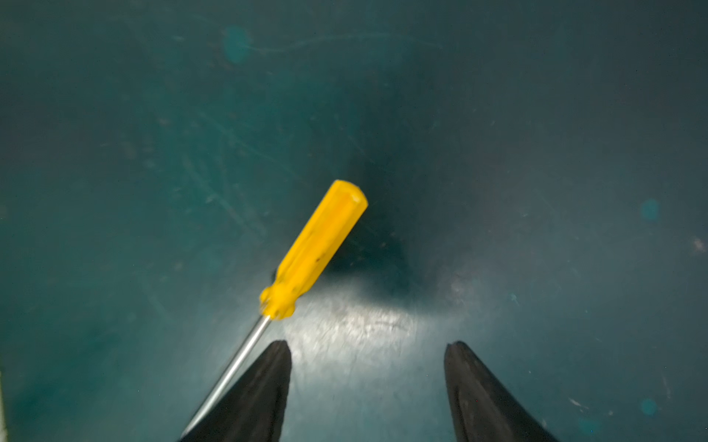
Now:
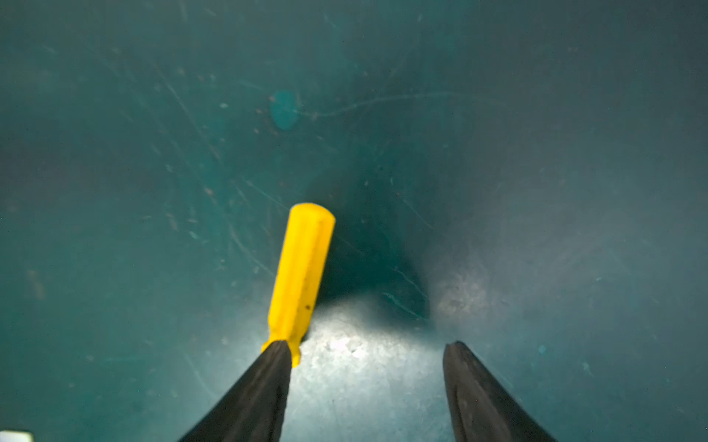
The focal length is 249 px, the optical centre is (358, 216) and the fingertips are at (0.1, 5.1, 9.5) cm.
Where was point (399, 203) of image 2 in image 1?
[343, 138]
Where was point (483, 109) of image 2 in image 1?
[421, 51]
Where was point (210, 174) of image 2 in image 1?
[165, 105]
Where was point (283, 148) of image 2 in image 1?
[235, 81]
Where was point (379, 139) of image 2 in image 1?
[325, 76]
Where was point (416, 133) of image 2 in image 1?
[359, 72]
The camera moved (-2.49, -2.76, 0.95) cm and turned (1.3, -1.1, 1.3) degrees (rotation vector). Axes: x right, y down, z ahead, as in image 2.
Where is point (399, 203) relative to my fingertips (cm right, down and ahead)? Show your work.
In image 1: (343, 138)
Lens distortion: small
Corrected for the turn = (343, 138) rotated by (-1.3, 1.1, -1.3) degrees = (346, 145)
Shift in y = 145 - 203 = -58 px
Pixels from centre = 145 - 216 = -71 px
Depth = (focal length * move down - pixels from centre * move ahead) / shift = (249 * (-2.76) - (-71) * 0.95) / (-58) = (-687.24 - (-67.45)) / (-58) = -619.79 / (-58) = 10.7 cm
Right of the camera = (x - centre x) * depth / focal length = (399 - 358) * 10.7 / 249 = 1.8 cm
Down from the camera = (y - centre y) * depth / focal length = (203 - 216) * 10.7 / 249 = -0.6 cm
From the fingertips = (right, down, depth) - fingertips = (1.8, -0.6, 10.7) - (0.1, 5.1, 9.5) = (1.7, -5.7, 1.2) cm
Between the fingers? no
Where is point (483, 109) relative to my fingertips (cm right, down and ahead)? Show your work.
In image 1: (421, 51)
Lens distortion: small
Corrected for the turn = (421, 51) rotated by (-1.3, 1.1, -1.3) degrees = (421, 57)
Shift in x = 421 - 483 = -62 px
Pixels from centre = 421 - 358 = 63 px
Depth = (focal length * move right - pixels from centre * move ahead) / shift = (249 * (-2.49) - 63 * 0.95) / (-62) = (-620.01 - 59.85) / (-62) = -679.86 / (-62) = 11.0 cm
Right of the camera ≈ 5.5 cm
Down from the camera ≈ -4.4 cm
From the fingertips = (right, down, depth) - fingertips = (5.5, -4.4, 11.0) - (0.1, 5.1, 9.5) = (5.4, -9.5, 1.5) cm
Between the fingers? no
